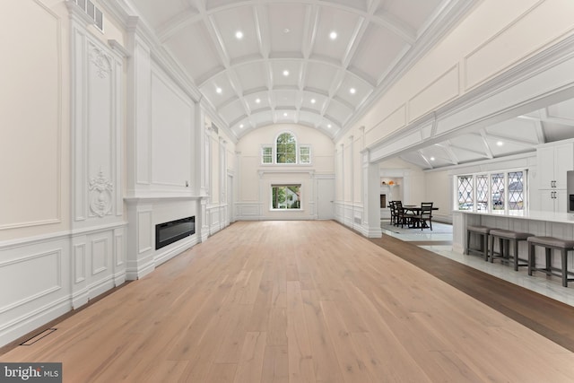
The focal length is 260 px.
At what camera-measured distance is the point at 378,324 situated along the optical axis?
2539mm

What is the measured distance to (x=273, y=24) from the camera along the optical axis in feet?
19.0

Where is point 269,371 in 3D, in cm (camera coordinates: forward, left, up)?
(185, 12, -127)

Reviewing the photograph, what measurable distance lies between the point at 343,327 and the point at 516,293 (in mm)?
2485

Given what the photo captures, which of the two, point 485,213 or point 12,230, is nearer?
point 12,230

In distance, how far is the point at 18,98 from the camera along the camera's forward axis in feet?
7.59

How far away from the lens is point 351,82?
7.54m

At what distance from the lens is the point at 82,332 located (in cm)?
241

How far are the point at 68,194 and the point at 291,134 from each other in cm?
1129

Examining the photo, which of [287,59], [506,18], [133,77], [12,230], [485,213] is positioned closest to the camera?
[12,230]

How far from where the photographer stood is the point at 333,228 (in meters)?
9.93

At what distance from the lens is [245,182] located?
1320 centimetres

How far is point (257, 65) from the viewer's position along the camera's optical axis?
750cm

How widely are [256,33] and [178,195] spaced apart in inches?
157

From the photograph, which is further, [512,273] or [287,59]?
[287,59]

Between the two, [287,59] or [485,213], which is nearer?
[485,213]

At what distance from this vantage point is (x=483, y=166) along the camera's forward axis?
33.9ft

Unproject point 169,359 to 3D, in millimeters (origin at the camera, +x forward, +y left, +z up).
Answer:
(2006, 889, -1274)

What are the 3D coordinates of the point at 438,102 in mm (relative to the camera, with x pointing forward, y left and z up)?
(4293, -2457, 1443)

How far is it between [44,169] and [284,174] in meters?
11.1

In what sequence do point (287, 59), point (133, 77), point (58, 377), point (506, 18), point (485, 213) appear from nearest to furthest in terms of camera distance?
point (58, 377)
point (506, 18)
point (133, 77)
point (485, 213)
point (287, 59)

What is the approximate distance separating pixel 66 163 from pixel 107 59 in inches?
61.2

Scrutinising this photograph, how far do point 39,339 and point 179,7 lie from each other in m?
5.00
